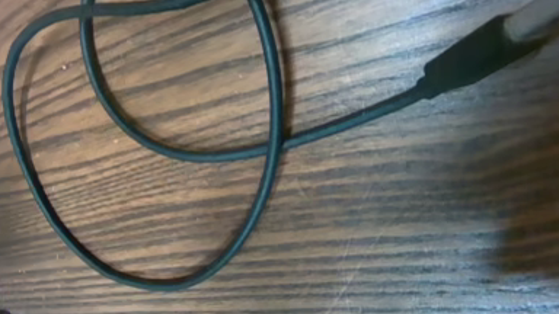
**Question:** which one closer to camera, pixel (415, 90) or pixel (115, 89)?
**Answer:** pixel (415, 90)

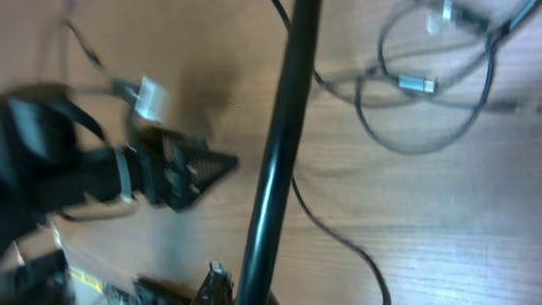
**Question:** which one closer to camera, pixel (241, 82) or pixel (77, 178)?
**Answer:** pixel (77, 178)

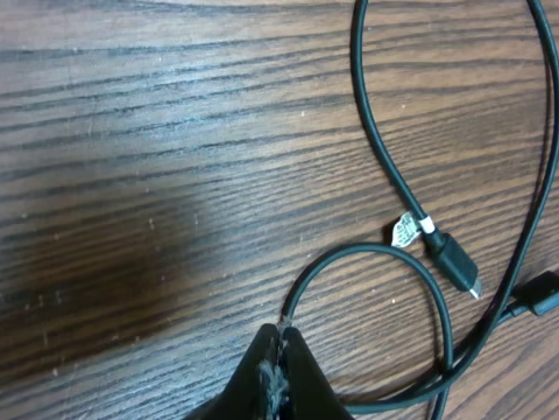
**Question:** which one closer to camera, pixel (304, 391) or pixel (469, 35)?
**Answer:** pixel (304, 391)

